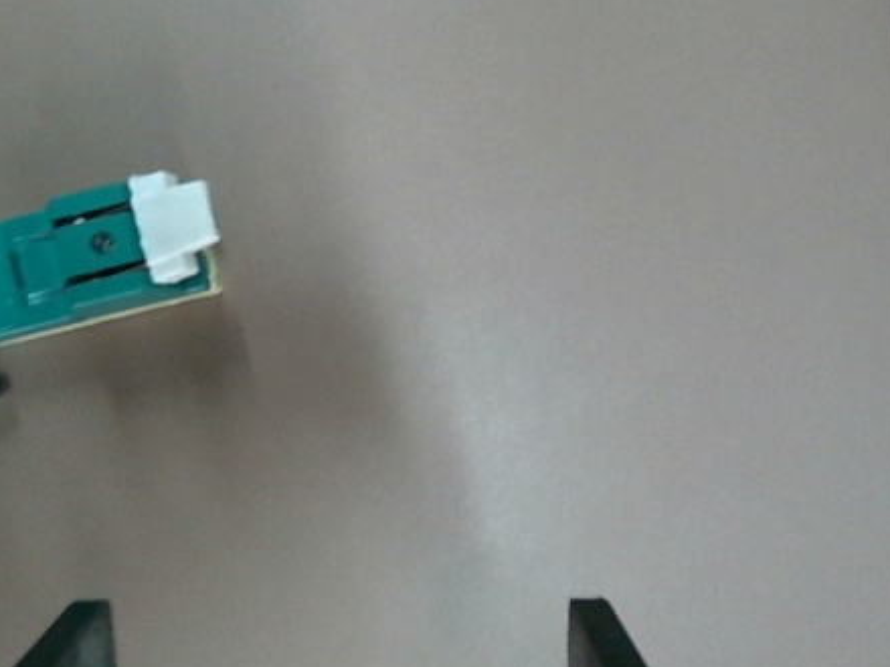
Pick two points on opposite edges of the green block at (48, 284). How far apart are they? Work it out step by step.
Actual span ≈ 4.5 cm
Endpoints: (32, 214), (59, 328)
Span in the image = √((59 - 32)² + (328 - 214)²) = 117 px
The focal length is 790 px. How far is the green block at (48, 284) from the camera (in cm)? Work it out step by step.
Distance from the camera = focal length · actual span / span in the image = 790 · 4.5 / 117 = 30.4 cm
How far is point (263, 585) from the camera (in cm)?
32.8
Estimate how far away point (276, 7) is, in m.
0.33
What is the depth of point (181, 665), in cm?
32.7
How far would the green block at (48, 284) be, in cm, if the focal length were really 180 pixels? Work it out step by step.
Distance from the camera = focal length · actual span / span in the image = 180 · 4.5 / 117 = 6.9 cm
